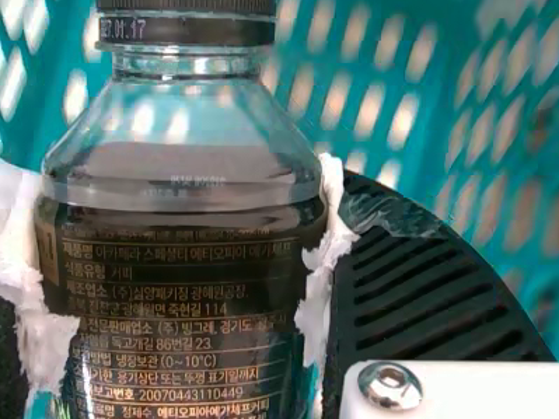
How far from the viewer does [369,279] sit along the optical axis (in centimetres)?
9.9

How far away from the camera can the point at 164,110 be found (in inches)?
3.91

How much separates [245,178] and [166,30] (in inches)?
1.18

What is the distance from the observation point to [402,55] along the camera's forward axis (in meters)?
0.273

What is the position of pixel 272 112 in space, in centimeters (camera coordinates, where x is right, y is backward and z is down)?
(-0.2, -10.9, -1.9)

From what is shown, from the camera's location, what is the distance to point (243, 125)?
0.335 ft

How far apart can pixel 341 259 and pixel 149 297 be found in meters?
0.036

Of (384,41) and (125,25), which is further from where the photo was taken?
(384,41)

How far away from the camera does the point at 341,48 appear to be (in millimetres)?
269

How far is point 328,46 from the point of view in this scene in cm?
26.8

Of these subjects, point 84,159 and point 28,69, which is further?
point 28,69

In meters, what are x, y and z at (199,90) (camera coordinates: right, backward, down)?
(-0.015, -0.101, -0.022)

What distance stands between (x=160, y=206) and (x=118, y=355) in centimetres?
2.8

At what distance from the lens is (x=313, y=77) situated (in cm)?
26.9

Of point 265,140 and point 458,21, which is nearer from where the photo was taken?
point 265,140

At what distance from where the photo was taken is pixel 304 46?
0.874ft

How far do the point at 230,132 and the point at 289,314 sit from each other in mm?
35

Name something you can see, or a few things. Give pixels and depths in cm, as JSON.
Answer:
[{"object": "dark label", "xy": [175, 339], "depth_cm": 9.5}]
